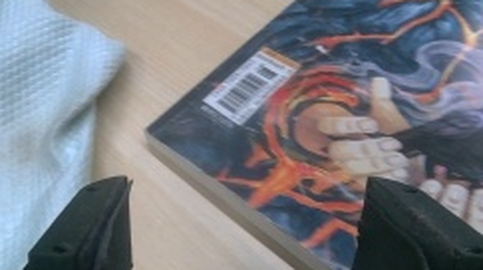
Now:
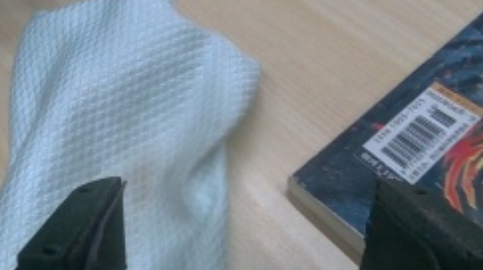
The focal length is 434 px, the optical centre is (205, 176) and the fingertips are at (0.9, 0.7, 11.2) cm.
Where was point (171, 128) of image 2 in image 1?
[49, 101]
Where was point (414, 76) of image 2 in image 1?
[249, 43]
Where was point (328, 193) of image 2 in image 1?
[173, 138]
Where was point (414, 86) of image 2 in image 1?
[248, 51]
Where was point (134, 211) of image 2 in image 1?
[19, 170]
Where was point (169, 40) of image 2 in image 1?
[41, 30]
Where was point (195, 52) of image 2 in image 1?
[65, 38]
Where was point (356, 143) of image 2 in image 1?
[198, 99]
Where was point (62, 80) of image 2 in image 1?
out of view
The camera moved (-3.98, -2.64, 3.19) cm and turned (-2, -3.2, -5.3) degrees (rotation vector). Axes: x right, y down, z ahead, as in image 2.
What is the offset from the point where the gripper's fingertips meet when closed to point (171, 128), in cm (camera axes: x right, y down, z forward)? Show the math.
Match in image 1: (49, 101)
Lens distortion: small
Corrected for the turn = (49, 101) rotated by (2, 3.2, 5.3) degrees = (83, 74)
Shift in x = 83 - 171 = -88 px
Pixels from centre = 83 - 205 = -122 px
Depth = (focal length * move right - pixels from centre * move ahead) / shift = (434 * (-3.98) - (-122) * 3.19) / (-88) = (-1727.32 - (-389.18)) / (-88) = -1338.14 / (-88) = 15.2 cm
Right of the camera = (x - centre x) * depth / focal length = (171 - 205) * 15.2 / 434 = -1.2 cm
Down from the camera = (y - centre y) * depth / focal length = (128 - 176) * 15.2 / 434 = -1.7 cm
From the fingertips = (right, down, depth) - fingertips = (-1.2, -1.7, 15.2) - (0.9, 0.7, 11.2) = (-2.1, -2.4, 4.0) cm
Would closing now pinch that exact spot? no
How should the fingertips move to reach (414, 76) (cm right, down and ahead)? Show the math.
Match in image 1: (249, 43)
Lens distortion: small
Corrected for the turn = (249, 43) rotated by (2, 3.2, 5.3) degrees = (287, 31)
Shift in x = 287 - 414 = -127 px
Pixels from centre = 287 - 205 = 82 px
Depth = (focal length * move right - pixels from centre * move ahead) / shift = (434 * (-3.98) - 82 * 3.19) / (-127) = (-1727.32 - 261.58) / (-127) = -1988.9 / (-127) = 15.7 cm
Right of the camera = (x - centre x) * depth / focal length = (414 - 205) * 15.7 / 434 = 7.6 cm
Down from the camera = (y - centre y) * depth / focal length = (76 - 176) * 15.7 / 434 = -3.6 cm
From the fingertips = (right, down, depth) - fingertips = (7.6, -3.6, 15.7) - (0.9, 0.7, 11.2) = (6.7, -4.3, 4.5) cm
Would closing now pinch that exact spot? no
